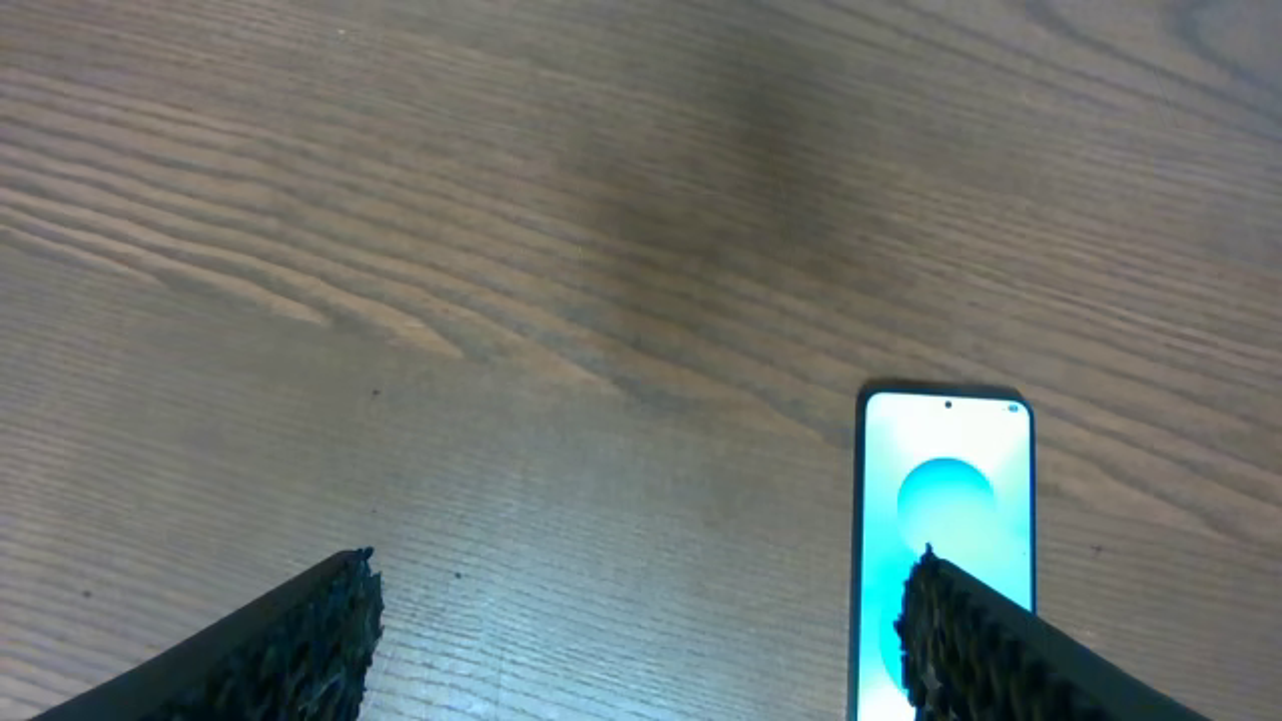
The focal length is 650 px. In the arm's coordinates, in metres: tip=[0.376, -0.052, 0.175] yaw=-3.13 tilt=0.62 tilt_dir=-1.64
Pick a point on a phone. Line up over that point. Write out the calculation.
Phone: pixel (946, 493)
Going straight down, the gripper lands at: (616, 510)
Offset right in the image ≈ 0.141 m
Offset up in the image ≈ 0.007 m
Image right, in the arm's axes = (cos(yaw), sin(yaw)) = (cos(-3.13), sin(-3.13)) = (-1.000, -0.012)
Image up, in the arm's axes = (-sin(yaw), cos(yaw)) = (0.012, -1.000)
Move = offset right × image right + offset up × image up = 0.141 × (-1.000, -0.012) + 0.007 × (0.012, -1.000) = (-0.141, -0.009) m
New position = tip + move = (0.376, -0.052) + (-0.141, -0.009) = (0.235, -0.061) m
Length of the move = √((-0.141)² + (-0.009)²) = 0.141 m
Lined up before the move (within 0.02 m)? 0.141 ≥ 0.02, so no
